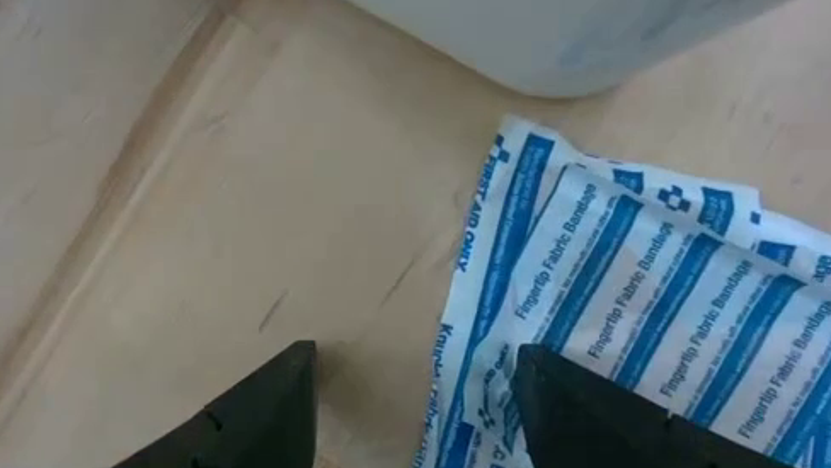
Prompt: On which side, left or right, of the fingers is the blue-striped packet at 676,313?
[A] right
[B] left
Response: [A] right

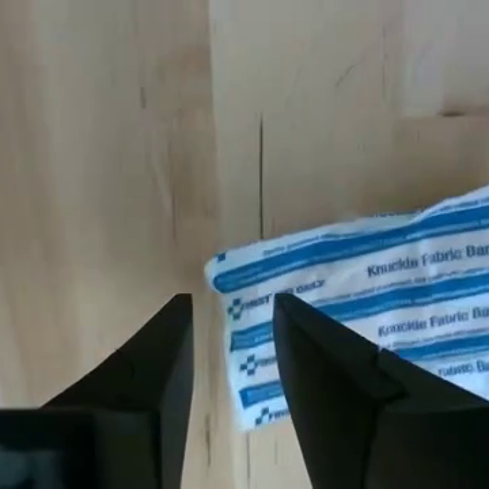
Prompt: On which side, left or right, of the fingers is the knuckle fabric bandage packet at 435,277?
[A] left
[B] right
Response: [B] right

